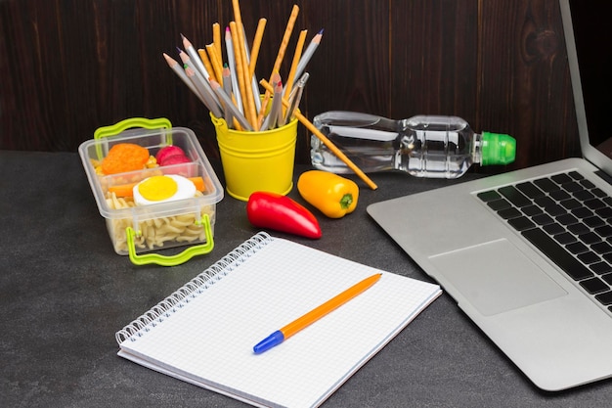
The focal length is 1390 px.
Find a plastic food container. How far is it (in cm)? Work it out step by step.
Position in the image: (160, 214)
Opposite edges: (115, 124), (190, 257)
Apparent size = √((190 − 115)² + (257 − 124)²) = 153 px
Physical size ≈ 14.2 cm
Distance = focal length × physical size ÷ apparent size = 1390 × 14.2 ÷ 153 = 129.0 cm
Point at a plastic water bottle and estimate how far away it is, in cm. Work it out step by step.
Position in the image: (407, 144)
Opposite edges: (311, 140), (514, 150)
Apparent size = √((514 − 311)² + (150 − 140)²) = 203 px
Physical size ≈ 21.0 cm
Distance = focal length × physical size ÷ apparent size = 1390 × 21.0 ÷ 203 = 143.8 cm
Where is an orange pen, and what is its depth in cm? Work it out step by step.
Position in the image: (315, 314)
Opposite edges: (254, 351), (381, 274)
Apparent size = √((381 − 254)² + (351 − 274)²) = 149 px
Physical size ≈ 12.5 cm
Distance = focal length × physical size ÷ apparent size = 1390 × 12.5 ÷ 149 = 116.6 cm
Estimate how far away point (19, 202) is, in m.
1.402
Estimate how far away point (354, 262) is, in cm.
125.7
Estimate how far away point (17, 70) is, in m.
1.477
